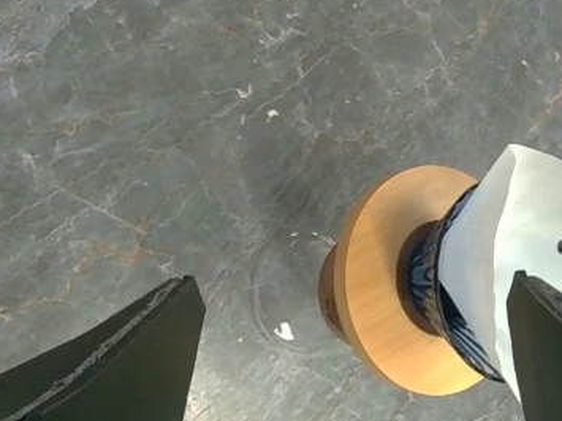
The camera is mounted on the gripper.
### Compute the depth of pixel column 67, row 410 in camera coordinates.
Around 8.4 centimeters.

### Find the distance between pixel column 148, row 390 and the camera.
11.5 centimeters from the camera.

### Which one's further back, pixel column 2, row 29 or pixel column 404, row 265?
Pixel column 2, row 29, it's more distant.

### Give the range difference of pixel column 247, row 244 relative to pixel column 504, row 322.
20.6 centimeters behind.

